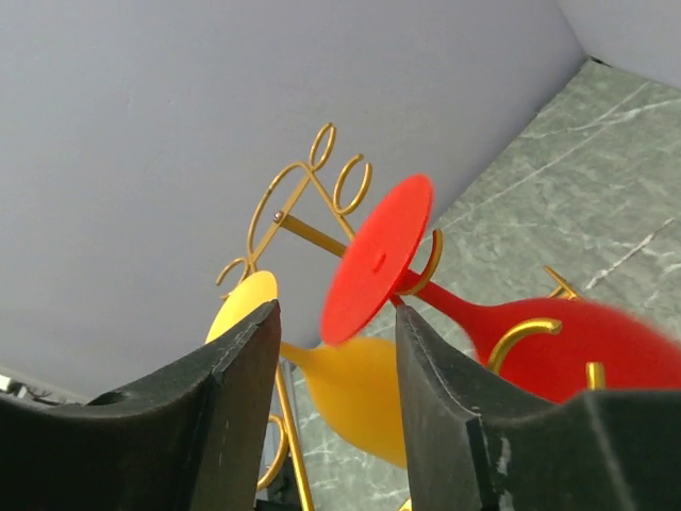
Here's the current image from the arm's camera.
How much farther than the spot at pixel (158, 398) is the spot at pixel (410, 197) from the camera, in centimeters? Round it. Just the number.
11
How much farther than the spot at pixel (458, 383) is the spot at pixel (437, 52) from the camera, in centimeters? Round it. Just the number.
54
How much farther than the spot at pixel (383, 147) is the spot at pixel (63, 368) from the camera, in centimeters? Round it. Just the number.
14
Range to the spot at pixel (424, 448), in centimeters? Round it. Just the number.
8
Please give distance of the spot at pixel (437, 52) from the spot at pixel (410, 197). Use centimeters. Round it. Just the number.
52
